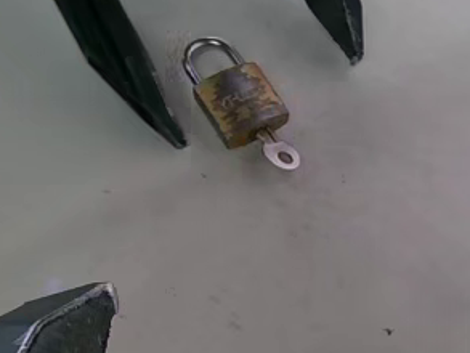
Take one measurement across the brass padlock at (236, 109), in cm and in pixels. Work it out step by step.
True size ≈ 2.4 cm
Edge pixels: (213, 124), (272, 87)
Size in the image = √((272 − 213)² + (124 − 87)²) = 70 px
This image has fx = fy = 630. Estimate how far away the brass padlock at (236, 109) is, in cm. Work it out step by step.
Depth = focal length × true size ÷ size in the image = 630 × 2.4 ÷ 70 = 21.6 cm
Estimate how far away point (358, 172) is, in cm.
21.9
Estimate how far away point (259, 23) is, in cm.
24.2
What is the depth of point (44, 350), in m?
0.075
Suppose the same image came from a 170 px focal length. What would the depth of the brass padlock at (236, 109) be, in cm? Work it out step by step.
Depth = focal length × true size ÷ size in the image = 170 × 2.4 ÷ 70 = 5.8 cm
